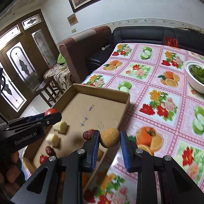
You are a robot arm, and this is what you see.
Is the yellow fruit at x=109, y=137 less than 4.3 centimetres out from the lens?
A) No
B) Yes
A
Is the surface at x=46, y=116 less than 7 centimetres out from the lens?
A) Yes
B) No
B
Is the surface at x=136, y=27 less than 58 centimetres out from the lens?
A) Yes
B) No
B
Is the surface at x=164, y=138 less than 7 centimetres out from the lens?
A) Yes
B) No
B
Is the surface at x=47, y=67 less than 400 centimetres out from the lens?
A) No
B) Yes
B
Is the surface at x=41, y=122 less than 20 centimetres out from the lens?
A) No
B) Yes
B
